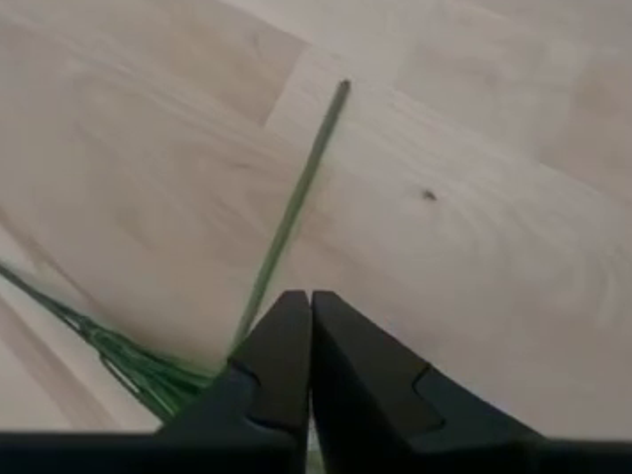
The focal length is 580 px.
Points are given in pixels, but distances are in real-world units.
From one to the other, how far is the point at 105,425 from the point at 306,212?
6.89 inches

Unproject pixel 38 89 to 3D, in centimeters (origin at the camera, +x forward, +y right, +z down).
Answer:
(36.0, -18.4, -9.8)

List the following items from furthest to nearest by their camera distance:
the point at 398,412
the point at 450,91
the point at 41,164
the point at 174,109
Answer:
1. the point at 41,164
2. the point at 174,109
3. the point at 450,91
4. the point at 398,412

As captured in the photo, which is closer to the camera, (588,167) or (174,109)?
(588,167)

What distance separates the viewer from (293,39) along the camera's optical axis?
0.287m

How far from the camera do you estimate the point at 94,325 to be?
333 millimetres

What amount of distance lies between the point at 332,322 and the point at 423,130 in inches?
7.34

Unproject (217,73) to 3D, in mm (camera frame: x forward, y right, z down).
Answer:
(305, -54, -89)

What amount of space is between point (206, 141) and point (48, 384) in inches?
7.24

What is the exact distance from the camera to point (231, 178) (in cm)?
29.9

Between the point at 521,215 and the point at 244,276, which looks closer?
the point at 521,215

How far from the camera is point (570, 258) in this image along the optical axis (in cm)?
23.7

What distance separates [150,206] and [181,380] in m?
0.098

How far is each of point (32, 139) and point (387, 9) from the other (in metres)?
0.242

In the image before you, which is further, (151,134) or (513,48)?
(151,134)

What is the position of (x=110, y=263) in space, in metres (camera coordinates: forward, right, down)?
(0.330, -0.121, 0.016)

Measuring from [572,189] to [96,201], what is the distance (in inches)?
9.98

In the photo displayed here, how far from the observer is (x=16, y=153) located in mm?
365

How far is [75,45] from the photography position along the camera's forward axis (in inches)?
13.71

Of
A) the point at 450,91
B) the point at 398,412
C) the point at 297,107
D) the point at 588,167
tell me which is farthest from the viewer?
the point at 297,107

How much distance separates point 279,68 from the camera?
290 millimetres

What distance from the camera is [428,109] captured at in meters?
0.260

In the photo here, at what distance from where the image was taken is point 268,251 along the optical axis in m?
0.289
